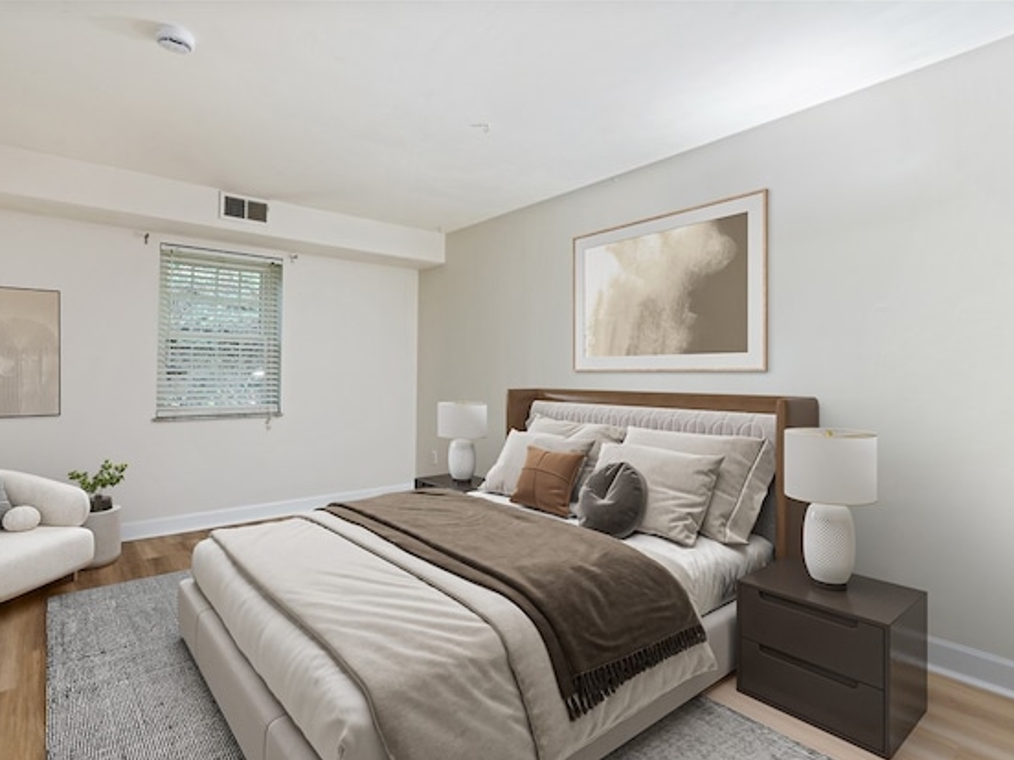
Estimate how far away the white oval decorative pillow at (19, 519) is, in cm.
321.9
